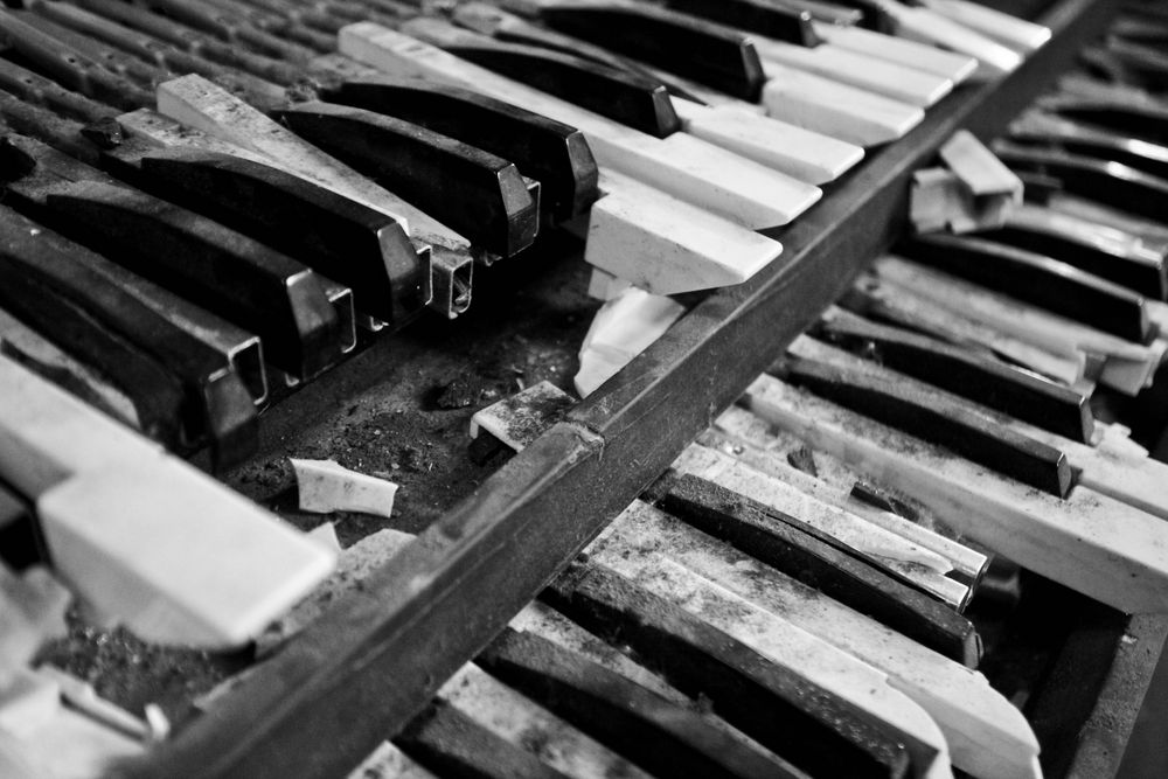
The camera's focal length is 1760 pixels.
Jaw opening for the black key seen at 817,564 (mm)?
Answer: 11 mm
Can the hand, opened 10 mm, get around the debris on wood seen at 964,189?
A. No
B. Yes
Answer: A.
Tell me which of the debris on wood seen at 964,189 and the black key seen at 817,564 sits nearer to the lens.
A. the debris on wood
B. the black key
Answer: B.
